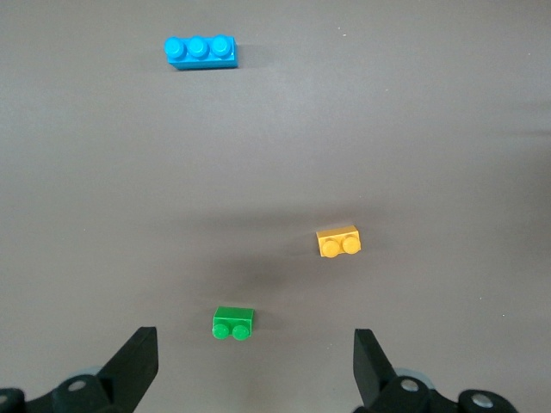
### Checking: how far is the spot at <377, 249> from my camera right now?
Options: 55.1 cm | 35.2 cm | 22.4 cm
55.1 cm

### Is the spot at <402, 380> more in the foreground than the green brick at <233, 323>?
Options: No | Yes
Yes

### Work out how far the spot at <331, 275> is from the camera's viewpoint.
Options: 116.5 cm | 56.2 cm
56.2 cm

